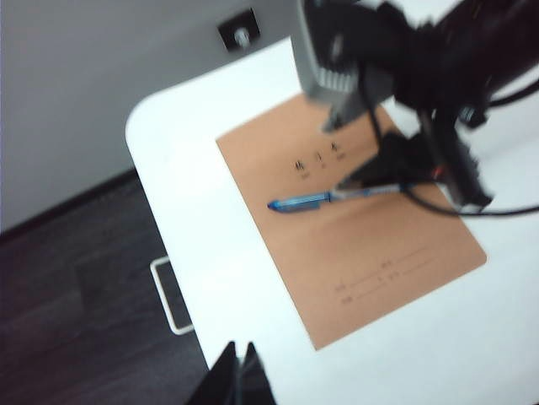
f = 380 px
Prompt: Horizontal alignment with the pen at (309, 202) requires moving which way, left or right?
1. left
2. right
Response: 2.

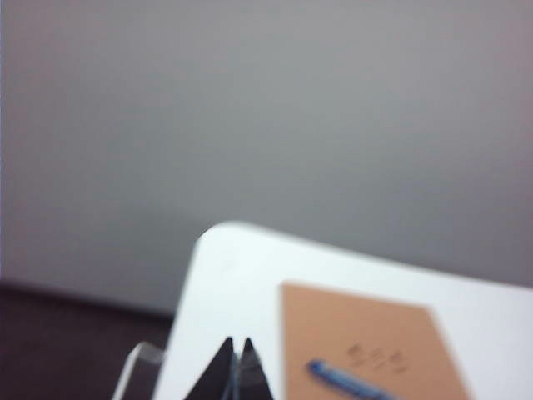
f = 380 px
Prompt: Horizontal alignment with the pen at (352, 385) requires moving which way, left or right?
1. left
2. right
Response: 2.

